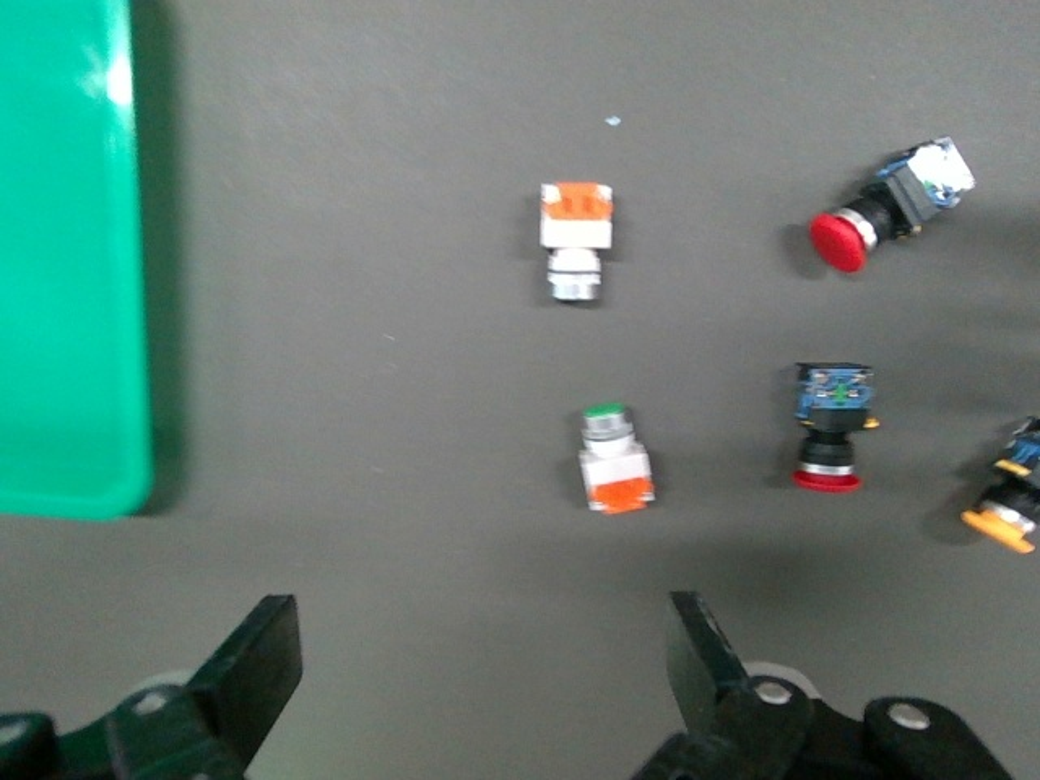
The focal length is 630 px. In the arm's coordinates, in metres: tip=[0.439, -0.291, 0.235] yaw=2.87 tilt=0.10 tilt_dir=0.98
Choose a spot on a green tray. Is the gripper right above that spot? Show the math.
Green tray: pixel (73, 390)
Spot straight below the gripper: (520, 427)
Offset right in the picture ≈ -0.285 m
Offset up in the picture ≈ 0.028 m
Picture right, in the arm's axes = (cos(yaw), sin(yaw)) = (cos(2.87), sin(2.87)) = (-0.963, 0.268)
Picture up, in the arm's axes = (-sin(yaw), cos(yaw)) = (-0.268, -0.963)
Move = offset right × picture right + offset up × picture up = -0.285 × (-0.963, 0.268) + 0.028 × (-0.268, -0.963) = (0.267, -0.103) m
Target = tip + move = (0.439, -0.291) + (0.267, -0.103) = (0.706, -0.394) m
Length of the move = √(0.267² + (-0.103)²) = 0.286 m
Lined up (within 0.02 m)? 0.286 ≥ 0.02, so no
